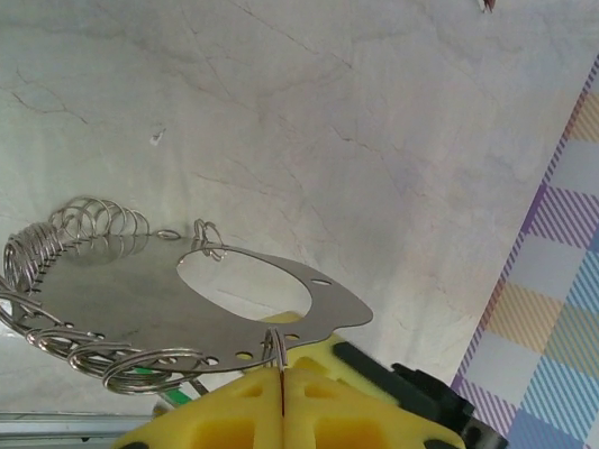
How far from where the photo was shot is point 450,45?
1.337 feet

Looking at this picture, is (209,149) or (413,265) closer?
(209,149)

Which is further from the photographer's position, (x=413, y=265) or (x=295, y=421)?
(x=413, y=265)

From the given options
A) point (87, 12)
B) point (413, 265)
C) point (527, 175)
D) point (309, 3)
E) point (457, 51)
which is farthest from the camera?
point (527, 175)

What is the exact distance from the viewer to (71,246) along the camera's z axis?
0.711ft

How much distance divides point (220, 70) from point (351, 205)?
16.6cm

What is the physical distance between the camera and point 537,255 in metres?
0.73

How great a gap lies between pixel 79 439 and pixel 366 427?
0.822 ft

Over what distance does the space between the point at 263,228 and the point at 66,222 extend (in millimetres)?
132

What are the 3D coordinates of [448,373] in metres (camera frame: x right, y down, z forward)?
(0.216, 0.216, 0.646)

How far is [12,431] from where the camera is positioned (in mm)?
225

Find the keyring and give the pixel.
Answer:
[118,303]

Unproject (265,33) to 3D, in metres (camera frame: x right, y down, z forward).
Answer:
(-0.021, -0.116, 0.266)

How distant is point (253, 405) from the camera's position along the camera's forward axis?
0.07 metres

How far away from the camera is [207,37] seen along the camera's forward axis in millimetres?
240

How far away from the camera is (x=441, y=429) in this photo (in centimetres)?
6.6

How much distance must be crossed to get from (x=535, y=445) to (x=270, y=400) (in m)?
0.73

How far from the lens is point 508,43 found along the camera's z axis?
1.591 ft
